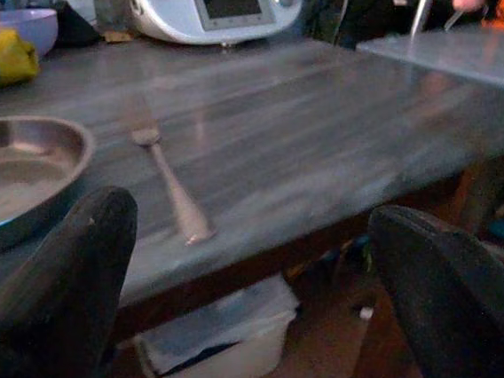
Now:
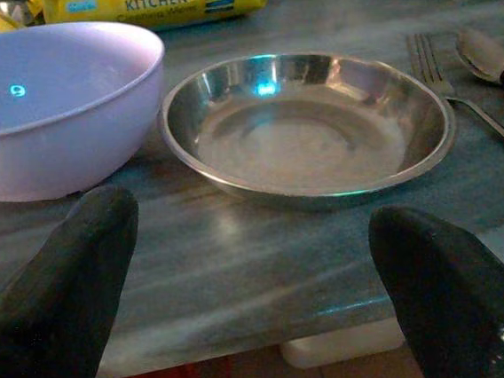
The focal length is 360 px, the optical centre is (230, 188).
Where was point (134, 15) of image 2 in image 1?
out of view
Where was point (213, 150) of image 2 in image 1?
out of view
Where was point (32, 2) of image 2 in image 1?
out of view
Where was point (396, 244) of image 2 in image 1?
on the gripper
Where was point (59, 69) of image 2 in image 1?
out of view
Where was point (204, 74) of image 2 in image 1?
out of view
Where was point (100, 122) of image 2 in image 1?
out of view
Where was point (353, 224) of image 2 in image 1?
out of view
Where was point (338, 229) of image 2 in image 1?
out of view
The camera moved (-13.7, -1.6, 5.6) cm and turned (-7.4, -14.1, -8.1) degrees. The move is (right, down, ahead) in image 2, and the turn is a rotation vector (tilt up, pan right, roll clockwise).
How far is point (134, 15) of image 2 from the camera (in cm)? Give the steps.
Match in image 1: out of view, so can't triangulate
Depth ≈ 35.6 cm
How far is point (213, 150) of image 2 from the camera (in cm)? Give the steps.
Match in image 1: out of view, so can't triangulate
Depth ≈ 20.6 cm
